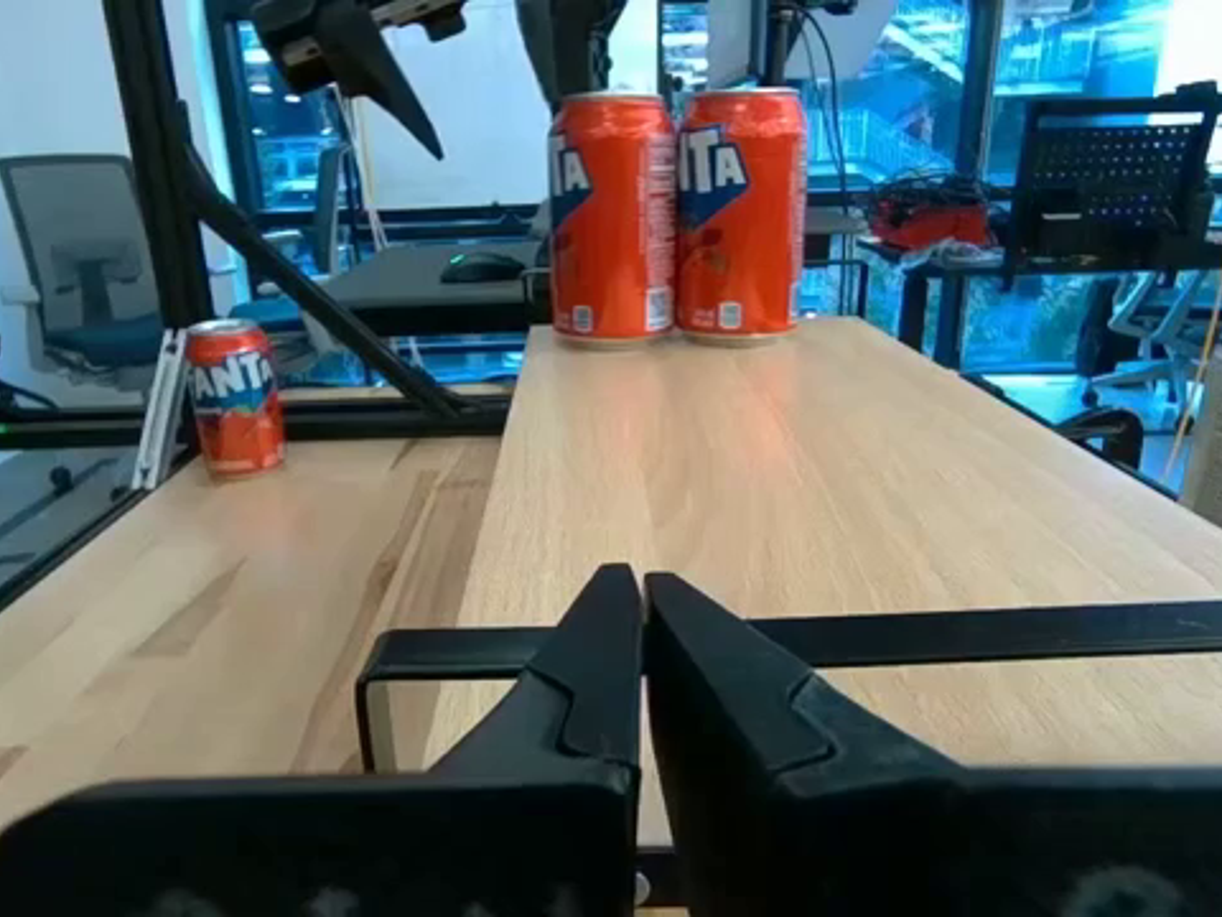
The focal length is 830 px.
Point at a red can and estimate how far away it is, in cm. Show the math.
Position in the image: (232, 385)
Edges: (222, 318), (247, 472)
Apparent size = sqrt((247 - 222)^2 + (472 - 318)^2) = 156 px
Real size ≈ 12.9 cm
Distance = focal length * real size / apparent size = 830 * 12.9 / 156 = 68.6 cm
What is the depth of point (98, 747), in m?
0.370
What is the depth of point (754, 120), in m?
0.384
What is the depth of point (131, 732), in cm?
37.9
